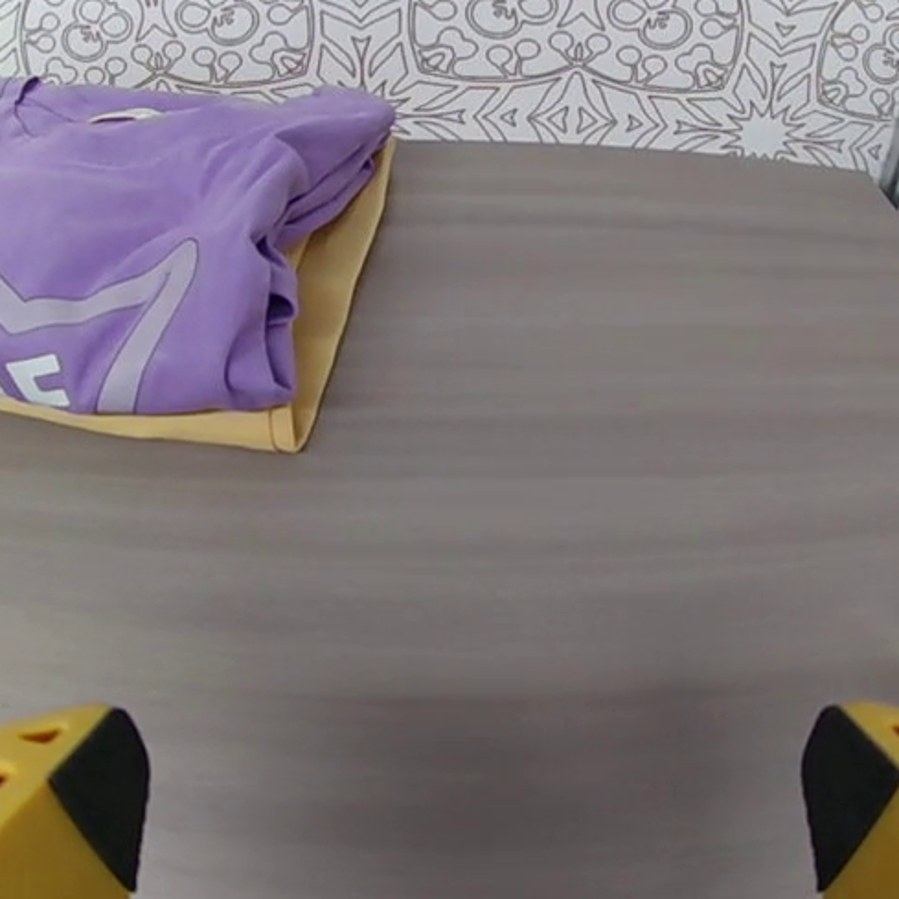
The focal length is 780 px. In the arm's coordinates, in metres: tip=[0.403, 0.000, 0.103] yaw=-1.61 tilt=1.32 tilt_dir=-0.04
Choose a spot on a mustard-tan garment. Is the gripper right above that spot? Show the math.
Mustard-tan garment: at (330, 300)
Where the gripper would land: (496, 890)
Gap right in the picture ≈ -0.064 m
Gap up in the picture ≈ 0.209 m
Picture right, in the arm's axes = (cos(yaw), sin(yaw)) = (cos(-1.61), sin(-1.61)) = (-0.039, -0.999)
Picture up, in the arm's axes = (-sin(yaw), cos(yaw)) = (0.999, -0.039)
Move = gap right × picture right + gap up × picture up = -0.064 × (-0.039, -0.999) + 0.209 × (0.999, -0.039) = (0.211, 0.056) m
Goal = tip + move = (0.403, 0.000) + (0.211, 0.056) = (0.614, 0.056) m
Distance to move = √(0.211² + 0.056²) = 0.218 m
Lined up (within 0.02 m)? 0.218 ≥ 0.02, so no
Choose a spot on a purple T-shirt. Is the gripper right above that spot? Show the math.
Purple T-shirt: at (70, 245)
Where the gripper would land: (496, 890)
Gap right in the picture ≈ -0.148 m
Gap up in the picture ≈ 0.173 m
Picture right, in the arm's axes = (cos(yaw), sin(yaw)) = (cos(-1.61), sin(-1.61)) = (-0.039, -0.999)
Picture up, in the arm's axes = (-sin(yaw), cos(yaw)) = (0.999, -0.039)
Move = gap right × picture right + gap up × picture up = -0.148 × (-0.039, -0.999) + 0.173 × (0.999, -0.039) = (0.179, 0.141) m
Goal = tip + move = (0.403, 0.000) + (0.179, 0.141) = (0.582, 0.141) m
Distance to move = √(0.179² + 0.141²) = 0.228 m
Lined up (within 0.02 m)? 0.228 ≥ 0.02, so no
